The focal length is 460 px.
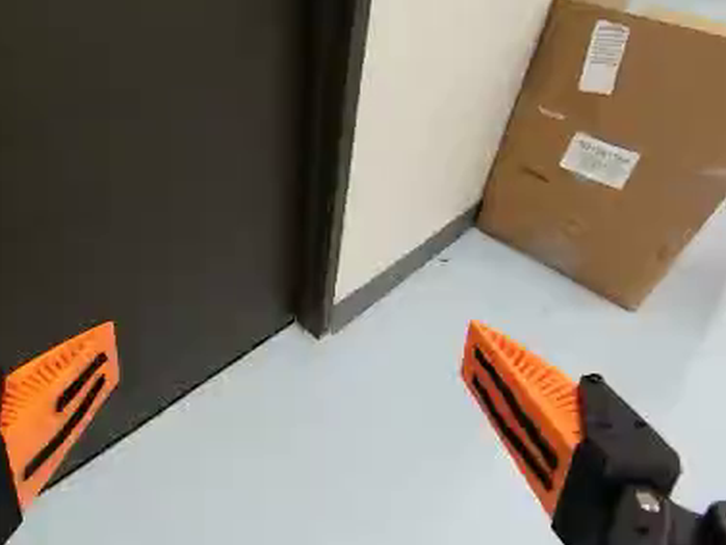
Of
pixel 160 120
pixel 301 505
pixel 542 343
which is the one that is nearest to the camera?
pixel 160 120

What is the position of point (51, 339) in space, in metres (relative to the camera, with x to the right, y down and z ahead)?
(-0.470, 0.105, 0.633)

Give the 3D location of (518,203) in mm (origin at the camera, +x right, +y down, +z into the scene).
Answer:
(439, -204, 1401)

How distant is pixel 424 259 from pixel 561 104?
51.5cm

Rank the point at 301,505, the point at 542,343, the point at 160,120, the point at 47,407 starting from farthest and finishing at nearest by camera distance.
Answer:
the point at 542,343 > the point at 301,505 > the point at 160,120 > the point at 47,407

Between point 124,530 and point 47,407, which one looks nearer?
point 47,407

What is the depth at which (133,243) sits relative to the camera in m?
0.658

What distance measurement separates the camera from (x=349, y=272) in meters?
1.095

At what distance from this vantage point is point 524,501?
0.942 meters

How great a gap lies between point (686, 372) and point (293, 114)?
1.105 metres

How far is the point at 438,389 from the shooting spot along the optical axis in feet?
3.555

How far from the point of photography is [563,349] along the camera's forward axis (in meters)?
1.229

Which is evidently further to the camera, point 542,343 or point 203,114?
point 542,343

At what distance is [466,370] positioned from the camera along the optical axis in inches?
7.74

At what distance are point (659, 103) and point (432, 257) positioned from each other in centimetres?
62.5

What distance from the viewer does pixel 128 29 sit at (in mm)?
484

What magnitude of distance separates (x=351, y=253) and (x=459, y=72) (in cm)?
44.6

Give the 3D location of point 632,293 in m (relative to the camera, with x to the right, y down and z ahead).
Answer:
(0.697, 0.049, 1.351)

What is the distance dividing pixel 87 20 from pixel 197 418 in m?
0.755

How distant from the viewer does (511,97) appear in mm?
1230

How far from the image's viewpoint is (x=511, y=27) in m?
1.029

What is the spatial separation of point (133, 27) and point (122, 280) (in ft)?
1.241
